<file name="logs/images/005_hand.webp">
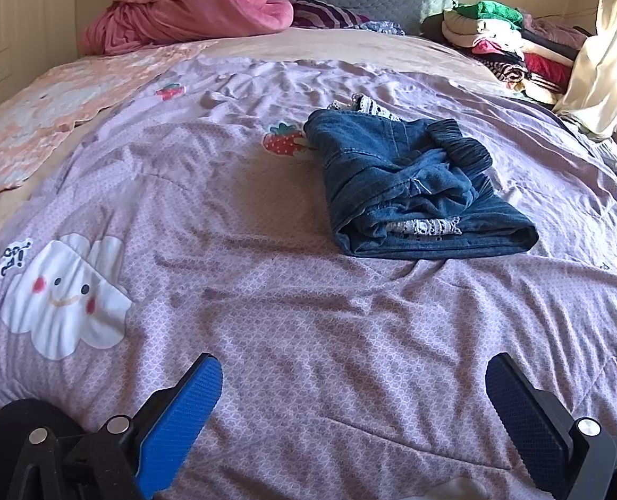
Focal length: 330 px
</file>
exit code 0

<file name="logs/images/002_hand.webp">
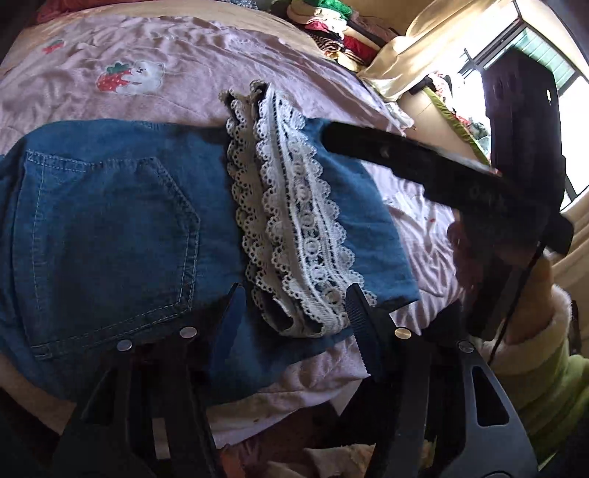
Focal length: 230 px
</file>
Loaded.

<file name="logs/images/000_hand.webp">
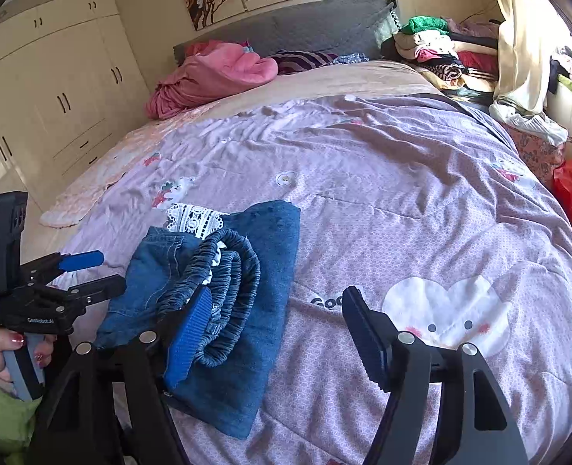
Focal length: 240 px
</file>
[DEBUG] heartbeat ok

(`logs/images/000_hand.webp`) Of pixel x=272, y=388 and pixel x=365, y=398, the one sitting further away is pixel x=272, y=388.
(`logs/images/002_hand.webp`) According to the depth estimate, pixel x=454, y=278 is 29 centimetres from the camera.
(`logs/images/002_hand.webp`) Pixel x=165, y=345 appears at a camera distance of 7 centimetres.
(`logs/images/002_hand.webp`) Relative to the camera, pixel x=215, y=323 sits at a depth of 8 centimetres.
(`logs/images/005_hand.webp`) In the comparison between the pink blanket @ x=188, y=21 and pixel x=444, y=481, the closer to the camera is pixel x=444, y=481.
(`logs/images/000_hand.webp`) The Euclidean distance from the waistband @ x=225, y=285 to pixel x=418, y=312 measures 15 centimetres.
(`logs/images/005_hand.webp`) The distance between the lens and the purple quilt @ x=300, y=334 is 19 centimetres.
